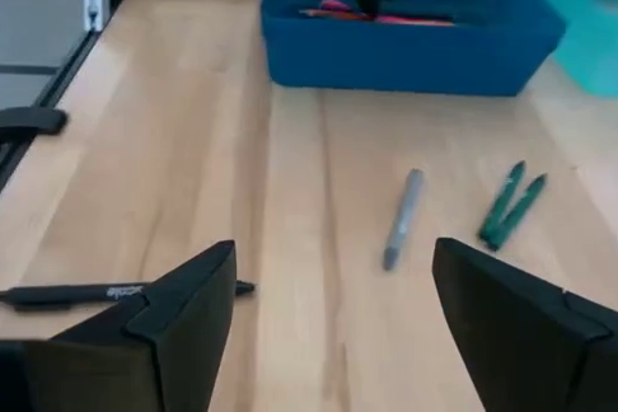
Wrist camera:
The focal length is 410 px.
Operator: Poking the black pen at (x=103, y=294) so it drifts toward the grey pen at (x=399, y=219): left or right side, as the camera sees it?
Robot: left
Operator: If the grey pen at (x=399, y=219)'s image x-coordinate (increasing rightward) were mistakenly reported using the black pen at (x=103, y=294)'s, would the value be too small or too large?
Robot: too small
